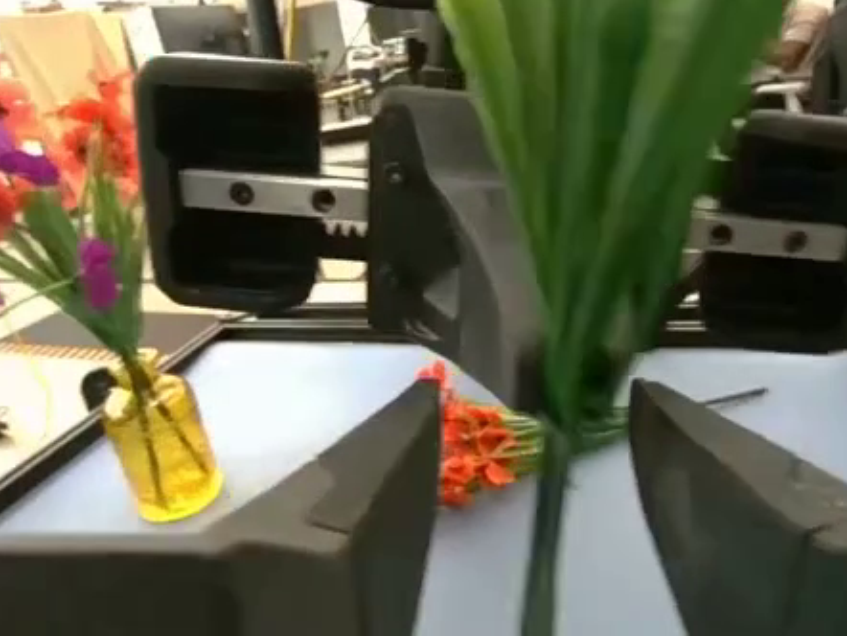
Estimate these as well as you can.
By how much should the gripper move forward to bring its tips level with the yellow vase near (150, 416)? Around 29.7 cm to go.
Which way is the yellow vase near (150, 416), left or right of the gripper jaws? It's left for the yellow vase near (150, 416).
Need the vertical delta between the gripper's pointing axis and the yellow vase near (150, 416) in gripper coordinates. Moving 18.1 cm down aligns it.
